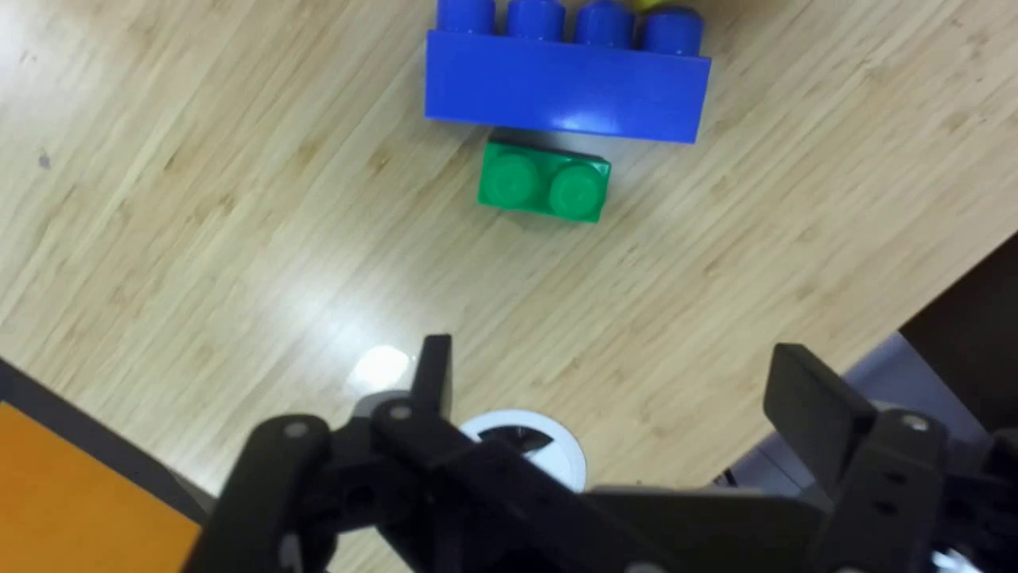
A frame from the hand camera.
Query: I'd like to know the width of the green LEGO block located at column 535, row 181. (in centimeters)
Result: Roughly 3.0 cm.
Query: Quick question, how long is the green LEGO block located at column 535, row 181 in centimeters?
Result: Roughly 5.8 cm.
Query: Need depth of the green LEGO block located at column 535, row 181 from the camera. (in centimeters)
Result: Roughly 26.8 cm.
